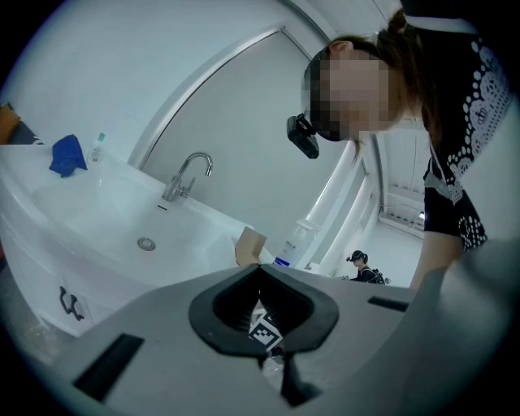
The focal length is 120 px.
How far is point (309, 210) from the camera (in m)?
1.40
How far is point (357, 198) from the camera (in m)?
2.03
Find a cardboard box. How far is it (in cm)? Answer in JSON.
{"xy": [249, 244], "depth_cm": 52.3}
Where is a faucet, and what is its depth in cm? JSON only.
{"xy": [174, 188], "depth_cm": 47.3}
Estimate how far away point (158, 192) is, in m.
0.45
